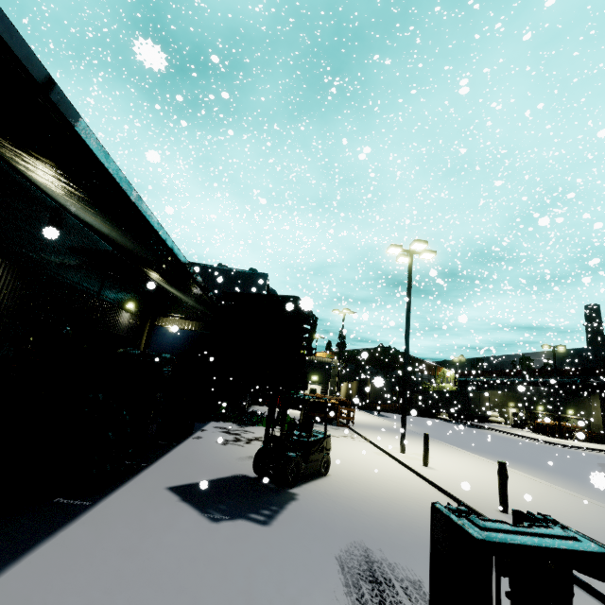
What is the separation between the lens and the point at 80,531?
4676 millimetres

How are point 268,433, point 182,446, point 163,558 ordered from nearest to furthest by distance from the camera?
1. point 163,558
2. point 268,433
3. point 182,446

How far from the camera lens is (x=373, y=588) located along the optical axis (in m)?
4.25

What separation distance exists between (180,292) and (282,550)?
1432cm

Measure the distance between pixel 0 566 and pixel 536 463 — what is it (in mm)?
22153

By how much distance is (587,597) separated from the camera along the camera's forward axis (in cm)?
471

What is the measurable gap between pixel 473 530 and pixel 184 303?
2295 cm

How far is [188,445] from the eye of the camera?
10555 millimetres

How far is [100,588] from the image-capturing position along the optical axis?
3.58 m

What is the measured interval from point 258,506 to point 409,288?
12.0 metres

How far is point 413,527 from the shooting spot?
6.41 metres

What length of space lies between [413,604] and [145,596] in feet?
11.2

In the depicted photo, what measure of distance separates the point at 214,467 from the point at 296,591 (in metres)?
5.27

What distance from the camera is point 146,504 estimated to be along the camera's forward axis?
5848mm

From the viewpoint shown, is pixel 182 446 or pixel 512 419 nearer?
pixel 182 446

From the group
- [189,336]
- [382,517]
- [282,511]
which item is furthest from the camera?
[189,336]

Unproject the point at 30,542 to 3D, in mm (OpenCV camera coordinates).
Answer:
(-3836, 3382, 4270)

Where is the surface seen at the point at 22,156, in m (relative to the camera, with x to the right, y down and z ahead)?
(-6.26, -3.26, 6.76)

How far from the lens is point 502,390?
164ft

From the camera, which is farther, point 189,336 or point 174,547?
point 189,336

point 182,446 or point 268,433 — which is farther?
point 182,446

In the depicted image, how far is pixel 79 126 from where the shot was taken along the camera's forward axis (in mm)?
3908

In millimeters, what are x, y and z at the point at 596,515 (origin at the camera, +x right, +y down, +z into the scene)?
(8084, 5852, 8305)
